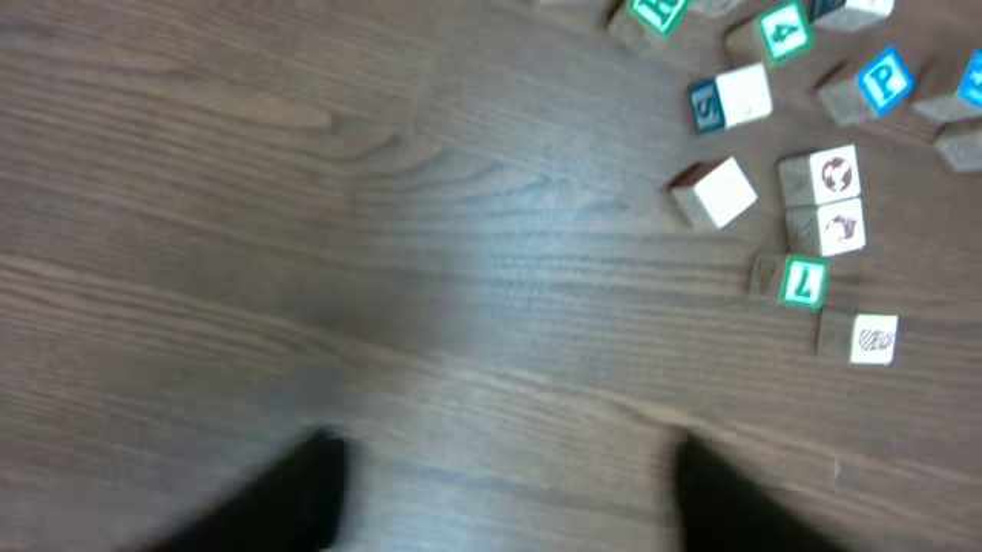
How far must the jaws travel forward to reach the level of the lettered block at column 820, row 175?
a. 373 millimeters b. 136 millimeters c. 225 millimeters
c.
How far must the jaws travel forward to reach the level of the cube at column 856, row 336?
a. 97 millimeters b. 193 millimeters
b.
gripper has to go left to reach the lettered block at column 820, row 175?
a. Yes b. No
b.
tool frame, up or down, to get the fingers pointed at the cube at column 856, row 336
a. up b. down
b.
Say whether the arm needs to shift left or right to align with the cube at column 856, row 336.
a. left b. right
b.
